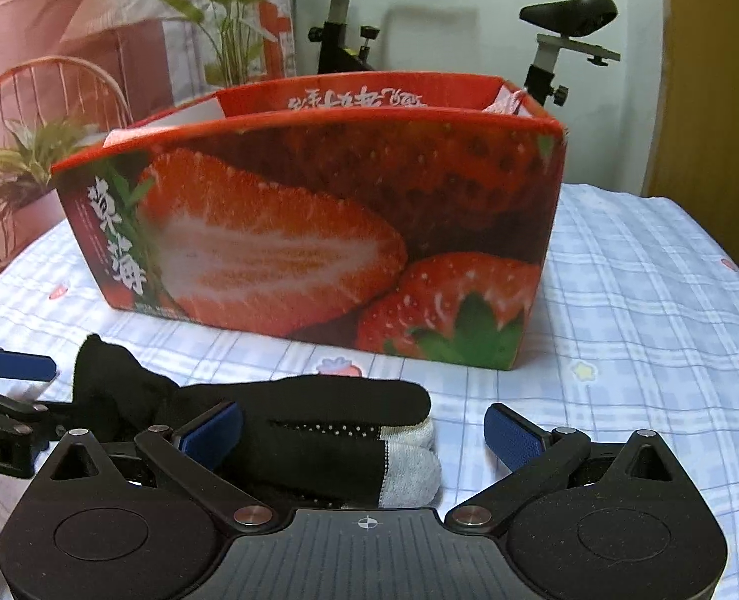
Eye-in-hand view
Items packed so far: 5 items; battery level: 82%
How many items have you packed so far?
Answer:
I have packed 5 items so far.
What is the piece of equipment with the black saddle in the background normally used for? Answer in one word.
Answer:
Exercise
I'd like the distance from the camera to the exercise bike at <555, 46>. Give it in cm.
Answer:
Approx. 63.8cm.
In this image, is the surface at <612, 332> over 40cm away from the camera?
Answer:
No.
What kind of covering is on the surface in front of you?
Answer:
It is a light blue and white checked cloth.
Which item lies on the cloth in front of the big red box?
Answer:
A black and grey glove
